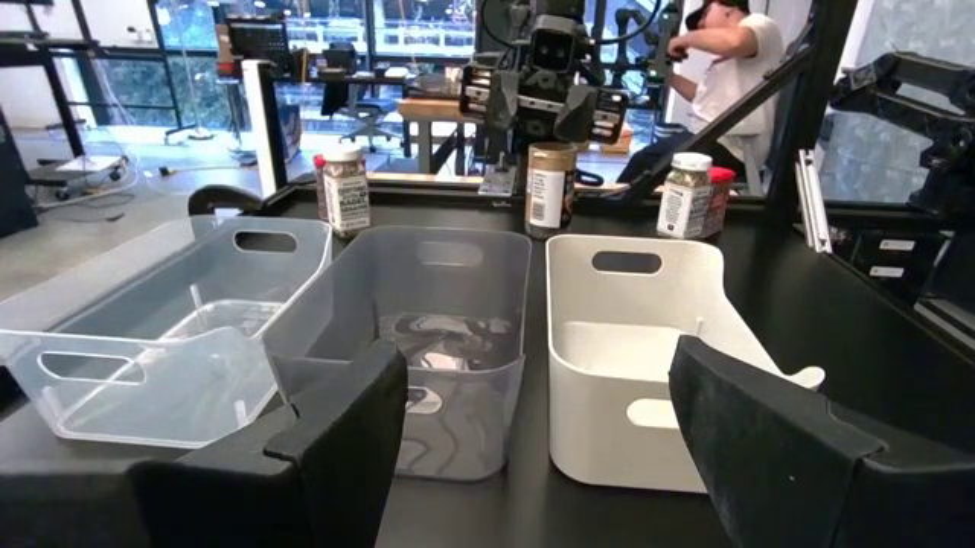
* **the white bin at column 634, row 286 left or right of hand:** right
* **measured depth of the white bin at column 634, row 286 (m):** 0.44
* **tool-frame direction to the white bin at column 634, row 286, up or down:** down
